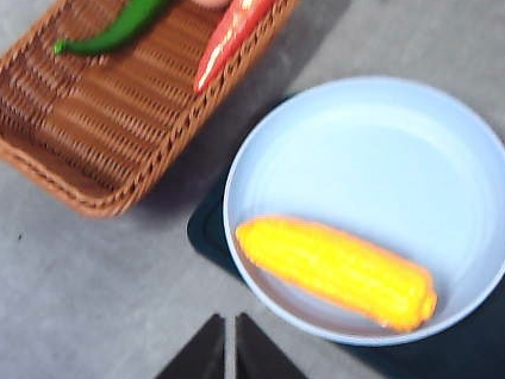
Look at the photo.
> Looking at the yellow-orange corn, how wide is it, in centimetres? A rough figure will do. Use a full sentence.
Side to side, the width of the yellow-orange corn is about 5 cm.
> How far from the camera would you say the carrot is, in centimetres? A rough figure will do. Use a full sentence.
The distance between the lens and the carrot is 43 cm.
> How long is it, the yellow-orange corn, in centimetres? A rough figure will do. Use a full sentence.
Taking its longest dimension, the yellow-orange corn measures about 13 cm.
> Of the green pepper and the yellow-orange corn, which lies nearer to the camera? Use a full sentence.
The green pepper and the yellow-orange corn differ in depth, and the closer of them is the yellow-orange corn.
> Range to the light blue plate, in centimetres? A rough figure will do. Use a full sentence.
Looking through the camera, the light blue plate is about 42 cm away.
